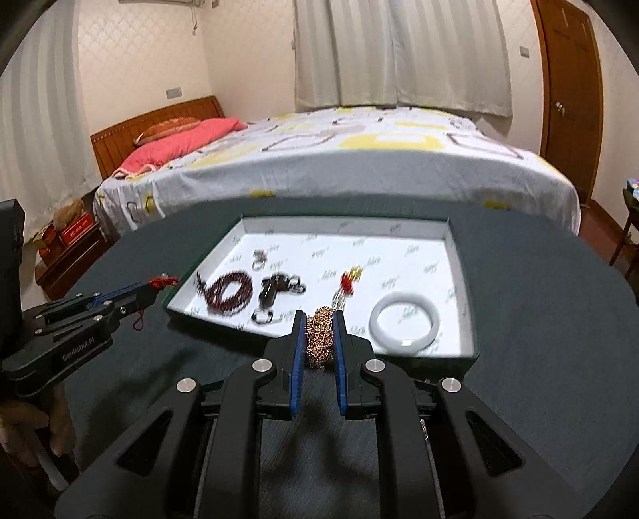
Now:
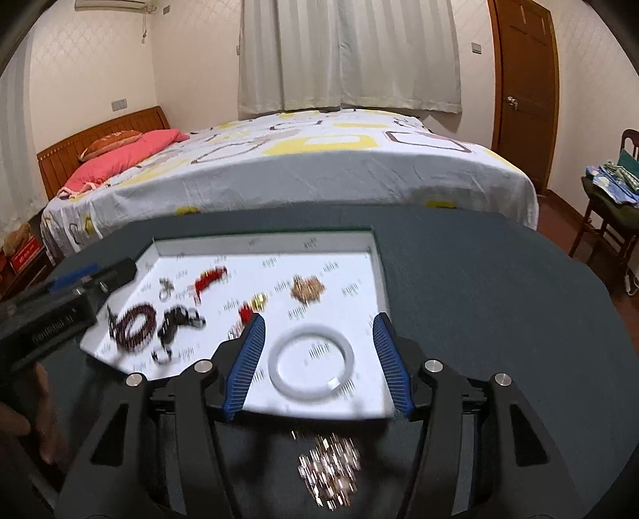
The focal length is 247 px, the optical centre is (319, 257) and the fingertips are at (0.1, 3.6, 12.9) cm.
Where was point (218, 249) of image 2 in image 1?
[308, 228]
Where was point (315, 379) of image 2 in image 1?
[408, 334]
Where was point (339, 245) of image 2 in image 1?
[419, 232]
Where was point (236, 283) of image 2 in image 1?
[329, 257]
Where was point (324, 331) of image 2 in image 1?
[415, 298]
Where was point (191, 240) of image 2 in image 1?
[282, 219]
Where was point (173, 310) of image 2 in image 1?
[273, 277]
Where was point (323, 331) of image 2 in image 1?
[414, 299]
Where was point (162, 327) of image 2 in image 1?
[263, 291]
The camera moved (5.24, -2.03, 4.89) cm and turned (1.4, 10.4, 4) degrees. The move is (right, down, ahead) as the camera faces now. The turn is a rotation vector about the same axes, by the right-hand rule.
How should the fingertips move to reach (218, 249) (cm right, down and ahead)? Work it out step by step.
Match in image 1: (308, 228)
Lens distortion: too large to triangulate
Depth ≈ 31.5 cm
Right of the camera ≈ -13.8 cm
Down from the camera ≈ -1.1 cm
From the fingertips = (right, down, depth) - fingertips = (-13.8, -1.1, 31.5) - (0.1, 3.6, 12.9) = (-13.9, -4.7, 18.6) cm
Is that point where the fingertips would close? no
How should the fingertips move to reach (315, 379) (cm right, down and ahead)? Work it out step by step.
Match in image 1: (408, 334)
Lens distortion: too large to triangulate
Depth ≈ 17.4 cm
Right of the camera ≈ -0.3 cm
Down from the camera ≈ 9.4 cm
From the fingertips = (right, down, depth) - fingertips = (-0.3, 9.4, 17.4) - (0.1, 3.6, 12.9) = (-0.4, 5.8, 4.5) cm
Is that point where the fingertips would close? no
